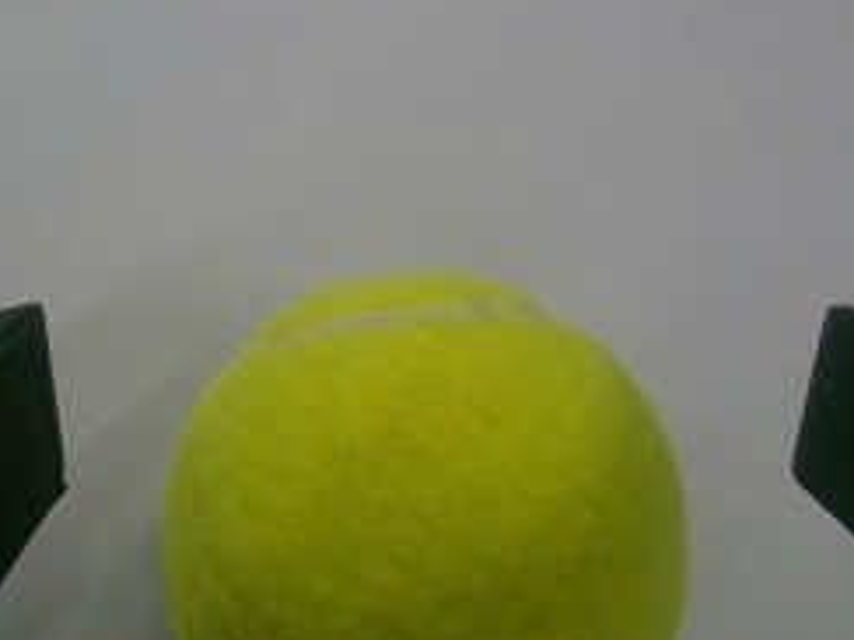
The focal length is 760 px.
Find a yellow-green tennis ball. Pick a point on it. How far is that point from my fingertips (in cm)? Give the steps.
Where the fingertips would meet: pixel (415, 365), depth ≈ 11.2 cm
Yellow-green tennis ball: pixel (425, 540), depth ≈ 6.9 cm
Forward = object depth − fingertip depth = 6.9 − 11.2 = -4.3 cm
Right of the fingertips ≈ -0.3 cm
Down from the fingertips ≈ 1.3 cm
Distance = √(forward² + right² + down²) = √((-4.3)² + (-0.3)² + 1.3²) = 4.5 cm
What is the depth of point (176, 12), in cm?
16.0
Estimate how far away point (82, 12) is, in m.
0.155
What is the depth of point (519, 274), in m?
0.157
